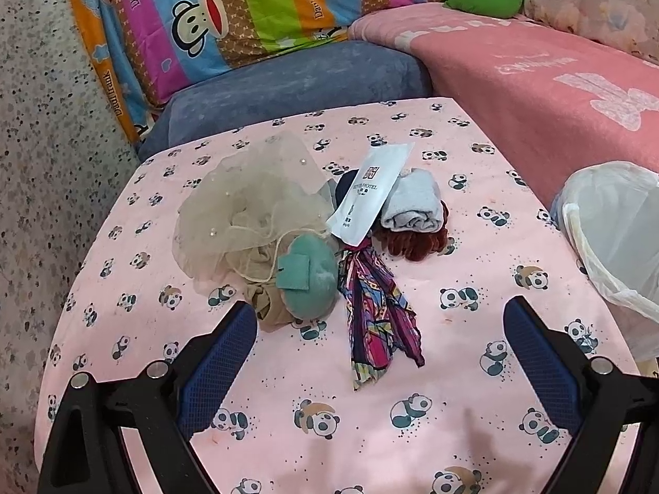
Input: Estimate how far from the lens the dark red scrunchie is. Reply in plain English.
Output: Approximately 30.6 cm.
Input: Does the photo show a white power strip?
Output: no
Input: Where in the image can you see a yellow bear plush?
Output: This image doesn't seem to have a yellow bear plush in it.
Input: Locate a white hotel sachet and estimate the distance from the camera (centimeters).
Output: column 372, row 194, 29.5 cm
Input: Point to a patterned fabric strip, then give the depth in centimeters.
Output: column 380, row 313, 25.8 cm
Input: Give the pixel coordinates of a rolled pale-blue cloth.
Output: column 413, row 204
